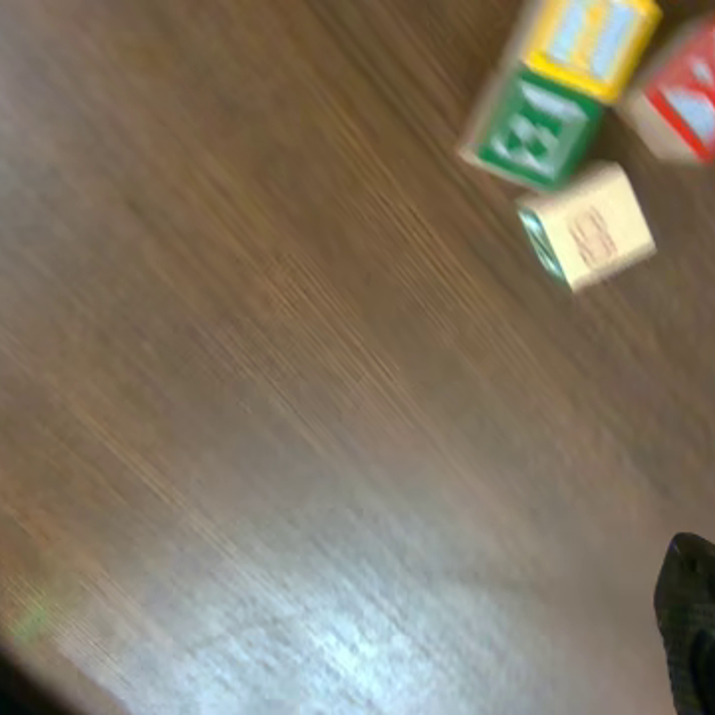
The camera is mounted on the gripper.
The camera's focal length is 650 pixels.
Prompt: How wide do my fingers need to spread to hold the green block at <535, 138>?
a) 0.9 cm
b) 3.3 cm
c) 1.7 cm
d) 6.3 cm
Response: b) 3.3 cm

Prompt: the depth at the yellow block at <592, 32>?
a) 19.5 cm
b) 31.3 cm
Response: a) 19.5 cm

